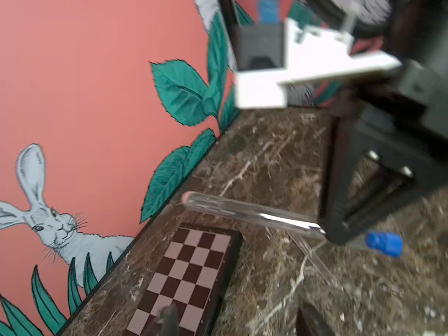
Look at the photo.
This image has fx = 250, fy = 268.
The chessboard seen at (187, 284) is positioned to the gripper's left.
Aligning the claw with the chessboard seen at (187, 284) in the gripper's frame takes 0.083m to the left and 0.276m down.
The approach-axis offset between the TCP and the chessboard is 0.249m.
